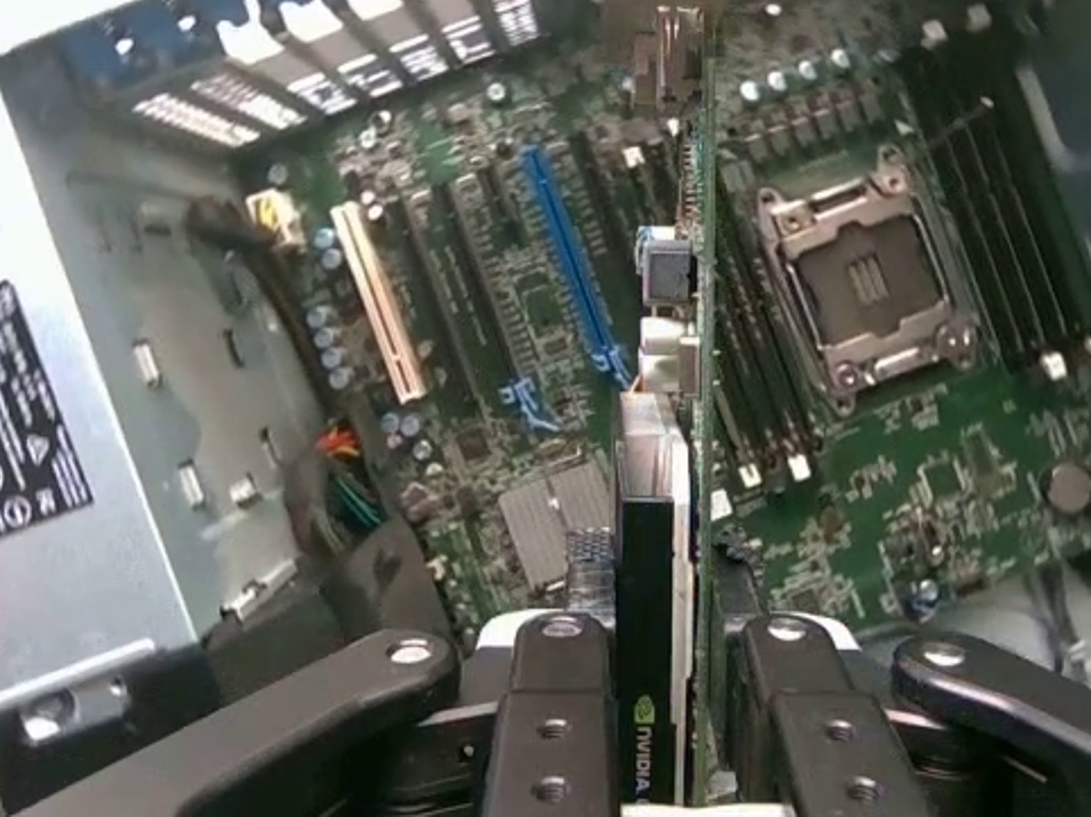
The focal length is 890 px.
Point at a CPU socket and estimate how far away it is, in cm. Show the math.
Pixel: (872, 313)
Opposite edges: (839, 187), (895, 373)
Apparent size = √((895 - 839)² + (373 - 187)²) = 194 px
Physical size ≈ 8.3 cm
Depth = focal length × physical size / apparent size = 890 × 8.3 / 194 = 38.1 cm
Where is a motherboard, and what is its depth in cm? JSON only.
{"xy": [931, 437], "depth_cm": 38.2}
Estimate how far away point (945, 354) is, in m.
0.376
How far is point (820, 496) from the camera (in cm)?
38.0
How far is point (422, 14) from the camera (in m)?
0.302
